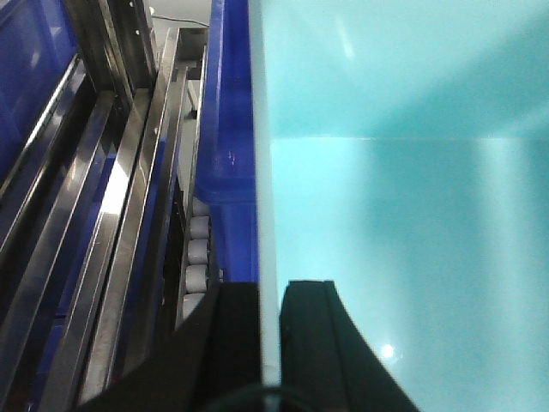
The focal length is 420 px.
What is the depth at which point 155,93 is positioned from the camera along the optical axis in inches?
29.22

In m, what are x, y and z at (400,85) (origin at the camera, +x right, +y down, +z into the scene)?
(0.082, -0.062, 0.257)

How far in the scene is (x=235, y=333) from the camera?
0.304 ft

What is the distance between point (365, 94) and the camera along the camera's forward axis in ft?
0.85

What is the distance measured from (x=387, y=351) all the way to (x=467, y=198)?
88mm

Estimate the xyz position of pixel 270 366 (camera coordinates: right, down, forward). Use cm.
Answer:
(0.1, 3.3, 7.9)

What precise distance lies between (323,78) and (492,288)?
145 mm

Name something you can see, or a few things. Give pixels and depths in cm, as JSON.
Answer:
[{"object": "blue bin", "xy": [403, 215], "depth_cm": 21.9}]

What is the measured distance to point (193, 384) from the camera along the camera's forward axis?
71mm

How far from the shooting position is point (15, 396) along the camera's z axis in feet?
1.17

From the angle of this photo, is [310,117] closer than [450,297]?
No

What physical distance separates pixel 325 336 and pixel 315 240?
0.14 metres

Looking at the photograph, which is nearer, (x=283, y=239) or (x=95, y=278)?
(x=283, y=239)

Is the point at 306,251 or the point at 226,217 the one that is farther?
the point at 226,217

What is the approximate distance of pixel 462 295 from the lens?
207 mm

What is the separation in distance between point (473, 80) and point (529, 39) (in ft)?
0.11

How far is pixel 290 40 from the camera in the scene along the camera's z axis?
9.10 inches

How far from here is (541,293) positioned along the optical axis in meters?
0.21
